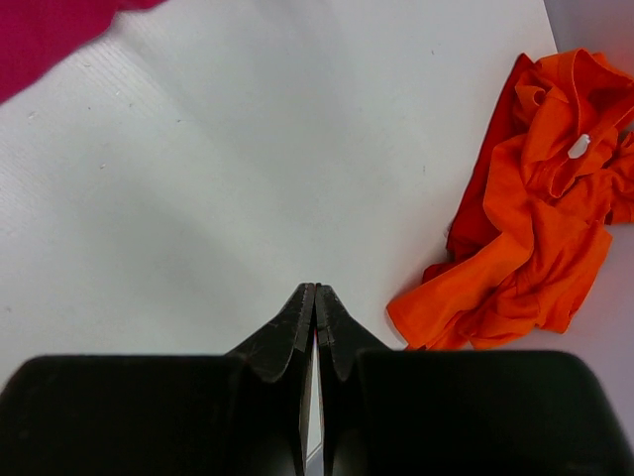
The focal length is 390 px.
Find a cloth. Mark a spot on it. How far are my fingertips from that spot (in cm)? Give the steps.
Where the fingertips would meet: at (313, 291), depth ≈ 14.9 cm
Cloth: at (529, 240), depth ≈ 44.8 cm
Ahead = object depth - fingertip depth = 44.8 - 14.9 = 29.9 cm
Right of the fingertips ≈ 25.0 cm
Down from the fingertips ≈ -1.6 cm
Straight-line distance = √(ahead² + right² + down²) = √(29.9² + 25.0² + (-1.6)²) = 39.0 cm
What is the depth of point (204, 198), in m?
0.34
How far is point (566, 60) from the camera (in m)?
0.41
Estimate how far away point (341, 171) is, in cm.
39.2
